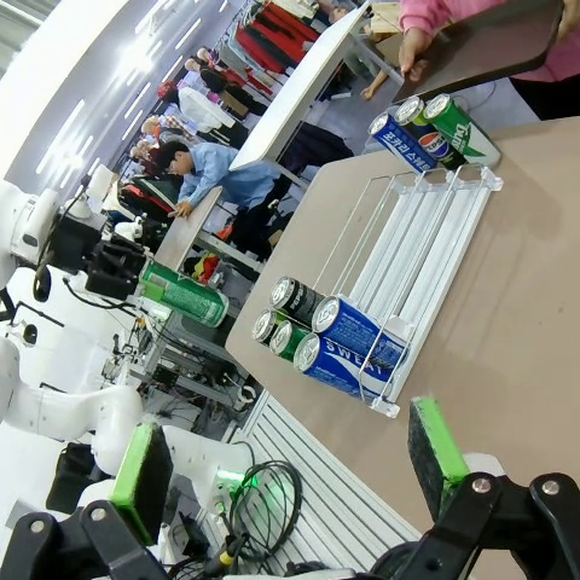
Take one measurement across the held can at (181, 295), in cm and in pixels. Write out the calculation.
True size ≈ 5.0 cm
Opposite edges: (175, 310), (190, 278)
Size in the image = sqrt((190 - 175)^2 + (310 - 278)^2) = 35 px
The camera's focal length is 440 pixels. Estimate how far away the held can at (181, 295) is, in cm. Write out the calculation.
Distance from the camera = focal length * true size / size in the image = 440 * 5.0 / 35 = 62.9 cm
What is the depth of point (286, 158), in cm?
301.7
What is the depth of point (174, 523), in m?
1.13
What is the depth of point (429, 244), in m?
0.67
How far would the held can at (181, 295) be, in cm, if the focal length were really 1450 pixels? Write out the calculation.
Distance from the camera = focal length * true size / size in the image = 1450 * 5.0 / 35 = 207.1 cm
